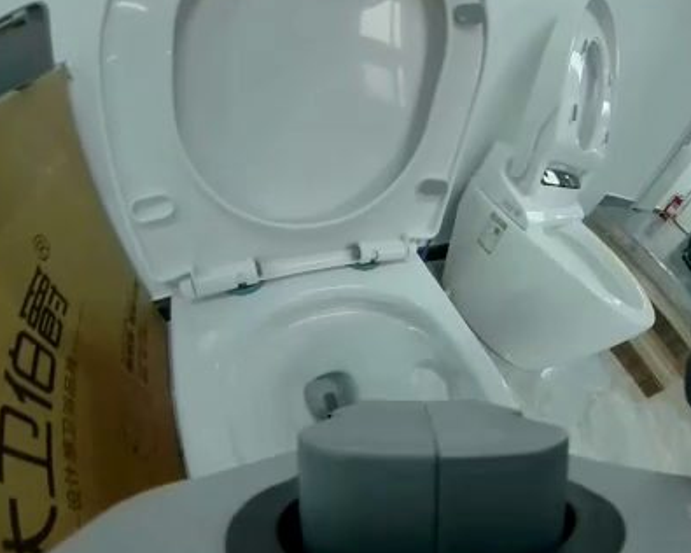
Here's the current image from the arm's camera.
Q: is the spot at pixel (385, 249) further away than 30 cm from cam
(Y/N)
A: Y
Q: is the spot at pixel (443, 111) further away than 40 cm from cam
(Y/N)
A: N
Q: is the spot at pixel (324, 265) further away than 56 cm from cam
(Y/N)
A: N
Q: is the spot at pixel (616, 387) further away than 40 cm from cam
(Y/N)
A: Y
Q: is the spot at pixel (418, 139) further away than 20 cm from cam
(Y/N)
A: Y
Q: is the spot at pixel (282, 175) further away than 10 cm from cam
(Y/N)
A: Y
